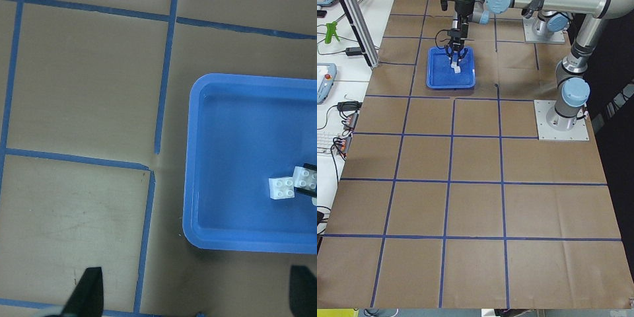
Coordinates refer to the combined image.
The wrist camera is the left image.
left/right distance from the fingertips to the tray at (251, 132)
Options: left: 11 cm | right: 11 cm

right: 11 cm

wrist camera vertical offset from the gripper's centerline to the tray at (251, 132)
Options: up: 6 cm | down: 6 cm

up: 6 cm

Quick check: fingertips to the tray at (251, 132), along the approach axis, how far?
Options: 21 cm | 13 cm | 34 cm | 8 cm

34 cm

